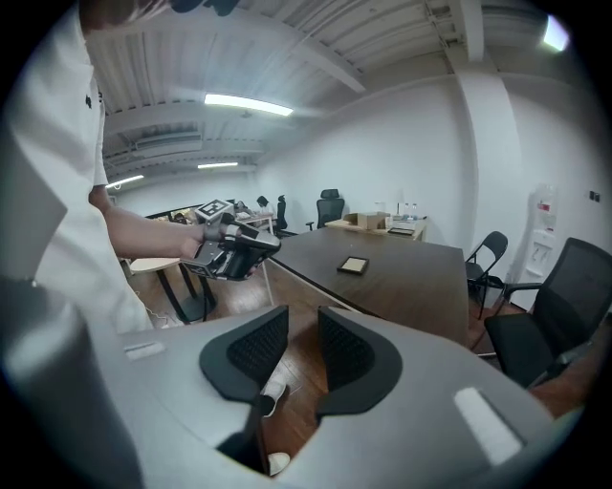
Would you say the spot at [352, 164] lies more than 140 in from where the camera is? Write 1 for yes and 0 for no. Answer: 0
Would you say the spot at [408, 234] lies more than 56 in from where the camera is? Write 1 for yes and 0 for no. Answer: 0
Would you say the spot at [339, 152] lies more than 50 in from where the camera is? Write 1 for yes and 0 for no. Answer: 1
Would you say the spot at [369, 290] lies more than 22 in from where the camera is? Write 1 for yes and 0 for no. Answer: 0
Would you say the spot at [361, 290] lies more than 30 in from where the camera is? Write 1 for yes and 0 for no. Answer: 0
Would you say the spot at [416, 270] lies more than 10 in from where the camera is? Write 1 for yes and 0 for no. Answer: 1
